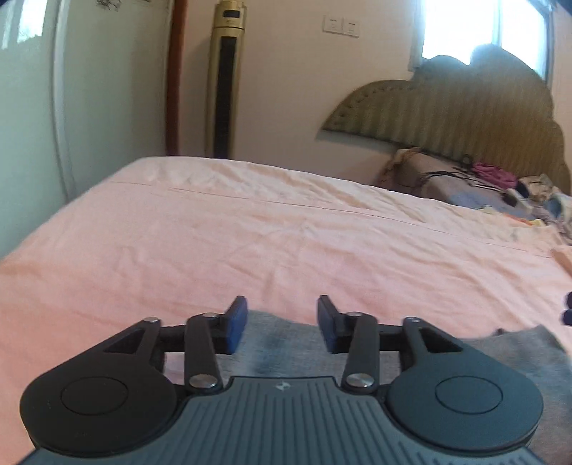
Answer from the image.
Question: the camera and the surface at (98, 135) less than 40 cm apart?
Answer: no

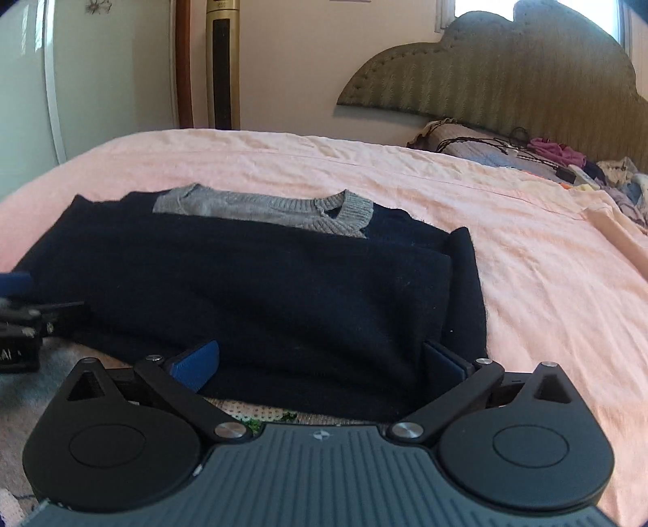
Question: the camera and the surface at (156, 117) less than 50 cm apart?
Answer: no

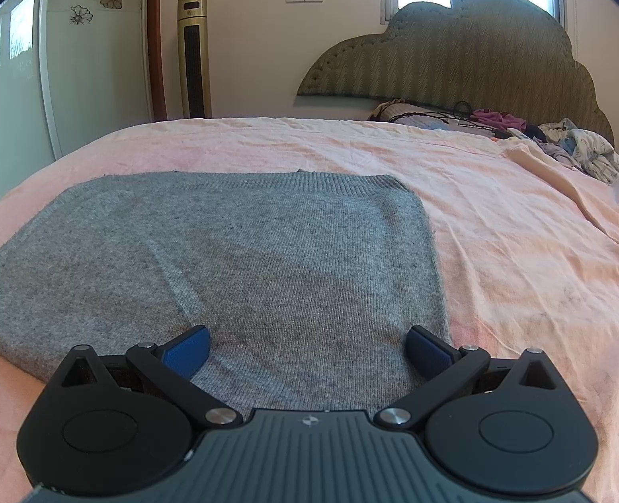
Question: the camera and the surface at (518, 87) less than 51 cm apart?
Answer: no

